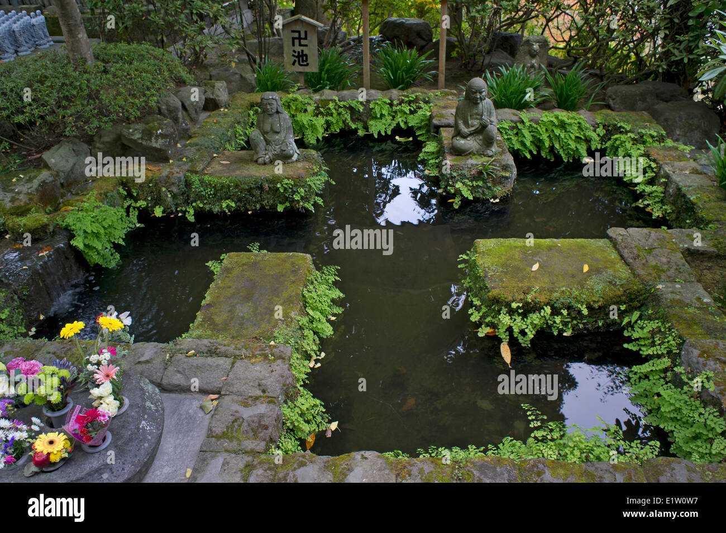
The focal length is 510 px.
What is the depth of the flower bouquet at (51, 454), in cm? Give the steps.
Edges: (24, 475), (68, 437)
True span: about 37.3 cm
Span in pixels = sqrt((68 - 24)^2 + (475 - 437)^2) = 58 px
Depth = focal length * true span / span in pixels = 510 * 37.3 / 58 = 328.0 cm
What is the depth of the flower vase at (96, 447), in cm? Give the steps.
Edges: (82, 449), (111, 434)
True span: about 22.8 cm
Span in pixels = sqrt((111 - 82)^2 + (449 - 434)^2) = 33 px
Depth = focal length * true span / span in pixels = 510 * 22.8 / 33 = 352.4 cm
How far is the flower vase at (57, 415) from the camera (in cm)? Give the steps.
Edges: (44, 415), (73, 403)
True span: about 22.4 cm
Span in pixels = sqrt((73 - 44)^2 + (415 - 403)^2) = 31 px
Depth = focal length * true span / span in pixels = 510 * 22.4 / 31 = 368.5 cm
